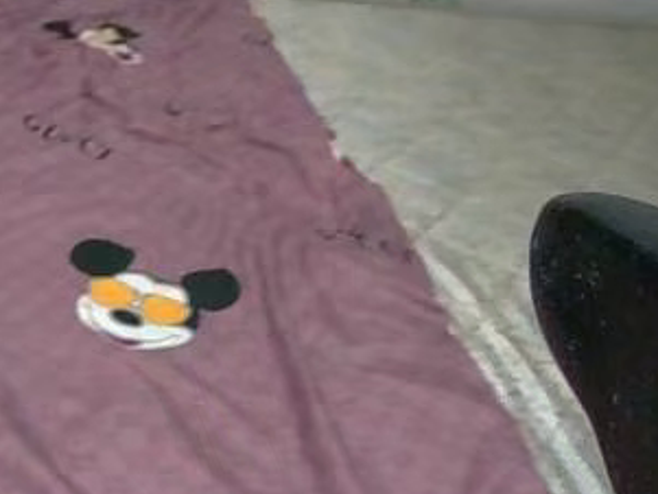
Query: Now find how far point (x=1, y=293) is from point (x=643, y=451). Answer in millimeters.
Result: 637
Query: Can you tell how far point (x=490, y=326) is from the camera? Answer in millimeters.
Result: 793
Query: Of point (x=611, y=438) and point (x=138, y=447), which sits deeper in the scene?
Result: point (x=138, y=447)
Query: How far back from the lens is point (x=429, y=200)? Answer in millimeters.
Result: 948
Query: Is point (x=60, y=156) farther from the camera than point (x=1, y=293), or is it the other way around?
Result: point (x=60, y=156)
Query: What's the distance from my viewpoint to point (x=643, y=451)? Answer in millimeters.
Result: 87
